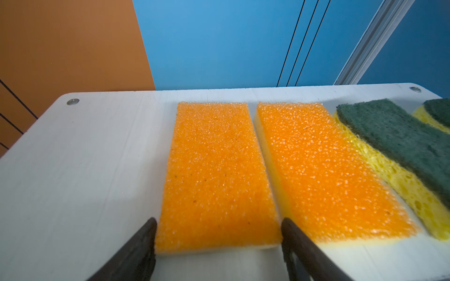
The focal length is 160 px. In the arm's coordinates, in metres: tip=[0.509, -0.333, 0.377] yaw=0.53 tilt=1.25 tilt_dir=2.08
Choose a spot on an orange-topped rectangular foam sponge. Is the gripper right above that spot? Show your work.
Orange-topped rectangular foam sponge: pixel (219, 212)
Spot straight below the gripper: (217, 229)
Offset right in the image: about 0.000 m
Offset up in the image: about 0.004 m
Image right, in the arm's axes = (cos(yaw), sin(yaw)) = (cos(0.53), sin(0.53)) = (0.863, 0.506)
Image up, in the arm's axes = (-sin(yaw), cos(yaw)) = (-0.506, 0.863)
Move = offset right * image right + offset up * image up = 0.000 * (0.863, 0.506) + 0.004 * (-0.506, 0.863) = (-0.002, 0.003) m
Target = tip + move = (0.509, -0.333) + (-0.002, 0.003) = (0.507, -0.330) m
Distance to move = sqrt((-0.002)^2 + 0.003^2) = 0.004 m
Lined up (within 0.02 m)? 0.004 < 0.02, so yes
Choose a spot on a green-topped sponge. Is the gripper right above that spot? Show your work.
Green-topped sponge: pixel (403, 148)
Spot straight below the gripper: (217, 229)
Offset right in the image: about 0.142 m
Offset up in the image: about 0.049 m
Image right, in the arm's axes = (cos(yaw), sin(yaw)) = (cos(0.53), sin(0.53)) = (0.863, 0.506)
Image up, in the arm's axes = (-sin(yaw), cos(yaw)) = (-0.506, 0.863)
Move = offset right * image right + offset up * image up = 0.142 * (0.863, 0.506) + 0.049 * (-0.506, 0.863) = (0.098, 0.114) m
Target = tip + move = (0.509, -0.333) + (0.098, 0.114) = (0.607, -0.219) m
Distance to move = sqrt(0.098^2 + 0.114^2) = 0.150 m
Lined up (within 0.02 m)? 0.150 >= 0.02, so no
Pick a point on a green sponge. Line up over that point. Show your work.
Green sponge: pixel (369, 121)
Spot straight below the gripper: (217, 229)
Offset right in the image: about 0.137 m
Offset up in the image: about 0.080 m
Image right, in the arm's axes = (cos(yaw), sin(yaw)) = (cos(0.53), sin(0.53)) = (0.863, 0.506)
Image up, in the arm's axes = (-sin(yaw), cos(yaw)) = (-0.506, 0.863)
Move = offset right * image right + offset up * image up = 0.137 * (0.863, 0.506) + 0.080 * (-0.506, 0.863) = (0.078, 0.138) m
Target = tip + move = (0.509, -0.333) + (0.078, 0.138) = (0.587, -0.195) m
Distance to move = sqrt(0.078^2 + 0.138^2) = 0.159 m
Lined up before moving (within 0.02 m)? 0.159 >= 0.02, so no
